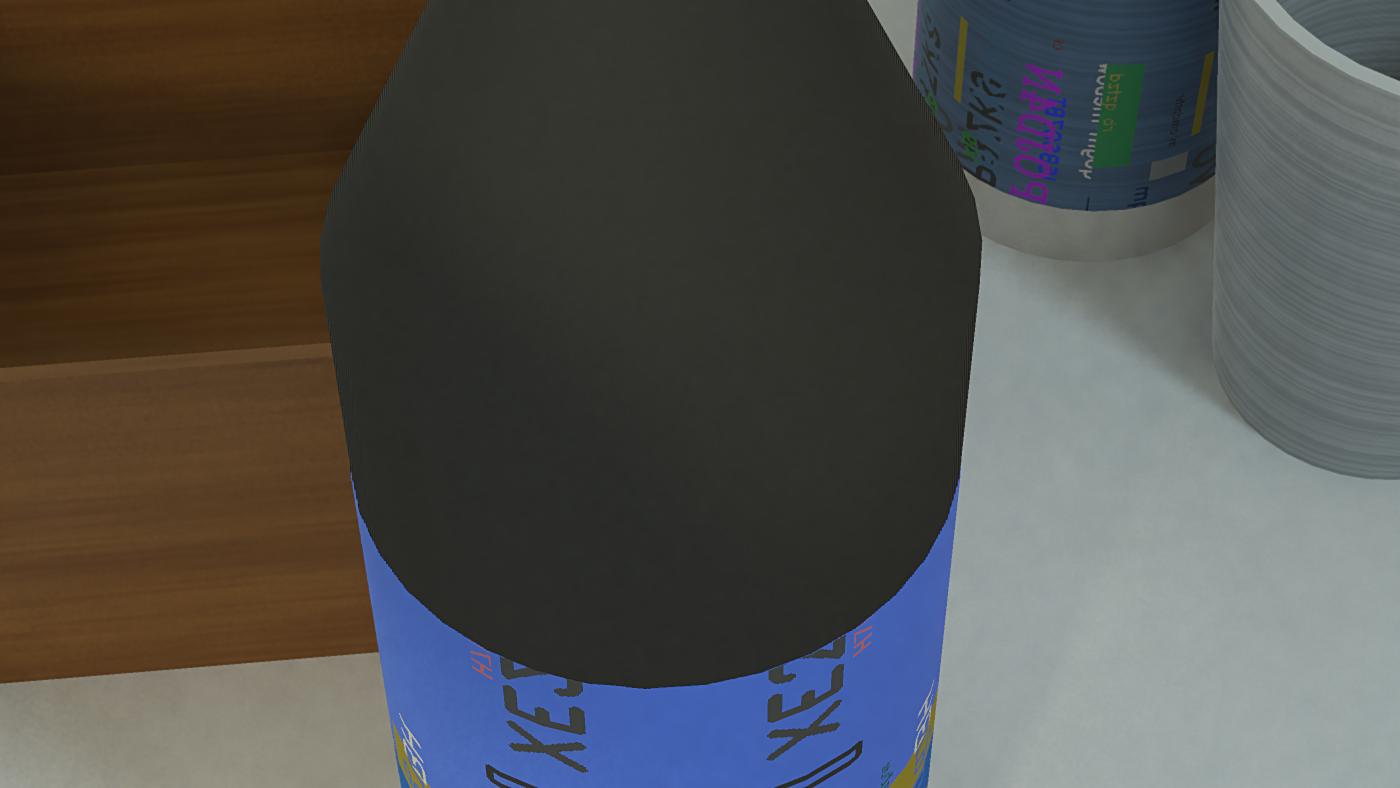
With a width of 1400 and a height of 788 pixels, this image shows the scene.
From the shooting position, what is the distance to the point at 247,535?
19.54 inches

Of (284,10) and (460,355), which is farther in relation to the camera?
(284,10)

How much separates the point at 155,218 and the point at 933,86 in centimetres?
15.7

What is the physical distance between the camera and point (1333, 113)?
18.58 inches

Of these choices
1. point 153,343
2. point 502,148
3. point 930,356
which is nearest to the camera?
point 502,148

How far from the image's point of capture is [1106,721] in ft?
1.696

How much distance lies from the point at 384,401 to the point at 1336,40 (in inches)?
10.89

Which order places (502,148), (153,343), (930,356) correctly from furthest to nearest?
(153,343), (930,356), (502,148)

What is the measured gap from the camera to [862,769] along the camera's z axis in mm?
377

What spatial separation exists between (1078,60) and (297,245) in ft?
0.519

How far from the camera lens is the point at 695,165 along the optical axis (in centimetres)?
29.8

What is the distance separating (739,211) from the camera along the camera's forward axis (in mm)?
301

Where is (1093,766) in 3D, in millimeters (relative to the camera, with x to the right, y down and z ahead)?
(68, 64, 511)

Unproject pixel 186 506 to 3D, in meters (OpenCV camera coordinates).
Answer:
(-0.085, 0.019, 0.488)

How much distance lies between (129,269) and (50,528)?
0.102m

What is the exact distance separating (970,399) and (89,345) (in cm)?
16.9

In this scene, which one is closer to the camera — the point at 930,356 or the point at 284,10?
the point at 930,356

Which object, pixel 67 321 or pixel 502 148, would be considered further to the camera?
pixel 67 321

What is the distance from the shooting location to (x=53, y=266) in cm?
58.1

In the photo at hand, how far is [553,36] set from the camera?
0.293 m

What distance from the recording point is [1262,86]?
48.5cm

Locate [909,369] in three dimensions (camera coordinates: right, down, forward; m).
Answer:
(0.023, -0.003, 0.322)

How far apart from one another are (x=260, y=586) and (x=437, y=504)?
18.5 cm
